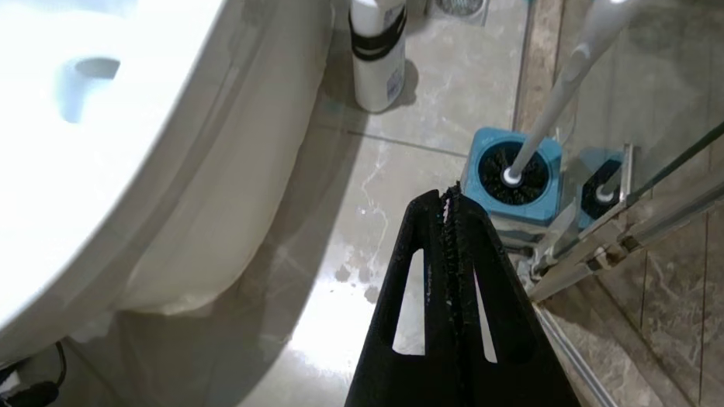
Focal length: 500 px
Prompt: Please identify which of the brush holder at (516, 186) and the spot at (171, 77) is nearest the camera. Answer in a sentence.
Response: Depth-wise, of the brush holder at (516, 186) and the spot at (171, 77), the nearer is the spot at (171, 77).

Prompt: Of the spot at (513, 198) and the spot at (475, 1), which one is farther from the camera? Answer in a sentence.
Response: Comparing the spot at (513, 198) and the spot at (475, 1), the more distant object is the spot at (475, 1).

Prompt: Depth of the cleaner at (375, 37) from the viewer in centimeters? Answer in a sentence.
Response: The z-distance from the camera to the cleaner at (375, 37) is 59.6 cm.

Prompt: depth of the spot at (449, 28)
In centimeters, please. Answer in a sentence.
Response: The spot at (449, 28) lies at roughly 80.7 cm from the camera.

